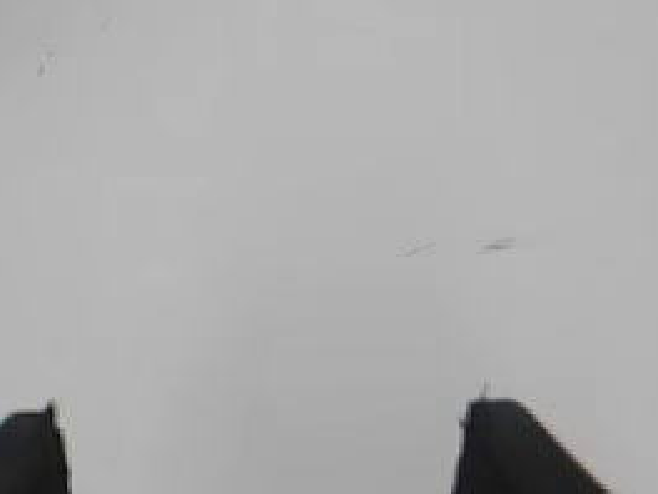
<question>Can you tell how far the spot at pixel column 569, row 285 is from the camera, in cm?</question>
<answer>39.9 cm.</answer>
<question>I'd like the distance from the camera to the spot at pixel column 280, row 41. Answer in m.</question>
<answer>0.448 m.</answer>
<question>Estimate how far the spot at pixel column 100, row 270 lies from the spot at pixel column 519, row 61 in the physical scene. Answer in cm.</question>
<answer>17.3 cm.</answer>
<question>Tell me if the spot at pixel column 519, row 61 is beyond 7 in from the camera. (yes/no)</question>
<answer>Yes.</answer>
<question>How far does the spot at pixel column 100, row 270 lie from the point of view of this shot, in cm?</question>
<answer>38.8 cm.</answer>
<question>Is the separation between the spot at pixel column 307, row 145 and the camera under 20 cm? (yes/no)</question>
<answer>No.</answer>
